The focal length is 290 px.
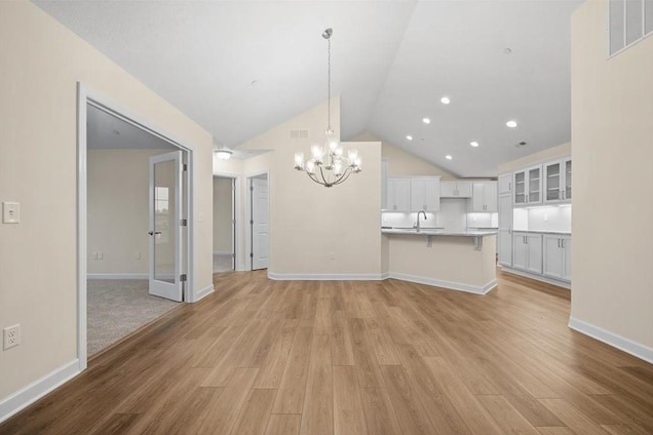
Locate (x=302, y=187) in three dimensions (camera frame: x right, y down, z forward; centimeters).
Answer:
(-46, -58, 547)

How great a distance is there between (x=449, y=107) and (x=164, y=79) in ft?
16.5

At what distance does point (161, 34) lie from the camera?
2.47 meters

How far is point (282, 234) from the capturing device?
5.50 meters

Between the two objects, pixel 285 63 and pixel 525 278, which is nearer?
pixel 285 63

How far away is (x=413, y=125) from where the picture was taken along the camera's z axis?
7.06 m

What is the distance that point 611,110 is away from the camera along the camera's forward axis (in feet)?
8.48

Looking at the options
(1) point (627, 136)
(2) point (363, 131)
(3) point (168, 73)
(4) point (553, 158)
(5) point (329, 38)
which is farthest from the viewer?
(2) point (363, 131)

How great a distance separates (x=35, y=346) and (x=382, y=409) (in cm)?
218

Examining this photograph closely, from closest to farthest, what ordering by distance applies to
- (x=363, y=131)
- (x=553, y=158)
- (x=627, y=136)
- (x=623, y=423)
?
(x=623, y=423) < (x=627, y=136) < (x=553, y=158) < (x=363, y=131)

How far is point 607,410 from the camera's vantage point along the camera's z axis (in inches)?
65.3

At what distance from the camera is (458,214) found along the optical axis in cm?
905

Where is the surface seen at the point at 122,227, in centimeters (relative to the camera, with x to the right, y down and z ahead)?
(-402, 19, 567)

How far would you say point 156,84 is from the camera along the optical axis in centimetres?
299

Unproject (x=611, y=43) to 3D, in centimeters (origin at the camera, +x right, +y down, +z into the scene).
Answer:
(254, -155, 256)

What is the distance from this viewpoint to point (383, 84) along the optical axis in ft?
19.0

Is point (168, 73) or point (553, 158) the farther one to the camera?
point (553, 158)

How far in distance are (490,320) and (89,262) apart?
22.5 feet

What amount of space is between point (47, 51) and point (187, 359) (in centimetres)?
238

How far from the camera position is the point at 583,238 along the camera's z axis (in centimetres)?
289

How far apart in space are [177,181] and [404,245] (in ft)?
13.1

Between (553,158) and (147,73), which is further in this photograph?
(553,158)

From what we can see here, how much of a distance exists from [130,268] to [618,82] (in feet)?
24.4
